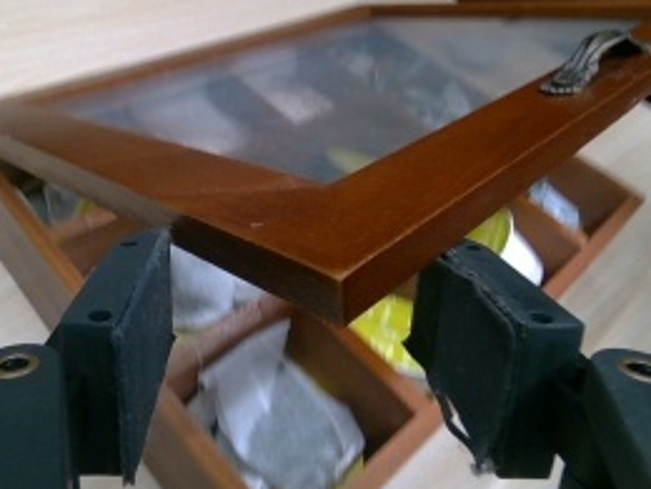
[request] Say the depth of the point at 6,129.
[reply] I'd estimate 17.5 cm.
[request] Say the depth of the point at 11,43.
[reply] I'd estimate 32.6 cm.
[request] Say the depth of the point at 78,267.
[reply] I'd estimate 18.7 cm.
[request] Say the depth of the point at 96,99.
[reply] I'd estimate 22.3 cm.
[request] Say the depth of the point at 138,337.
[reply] I'd estimate 7.7 cm.
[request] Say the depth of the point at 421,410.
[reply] I'd estimate 17.5 cm.
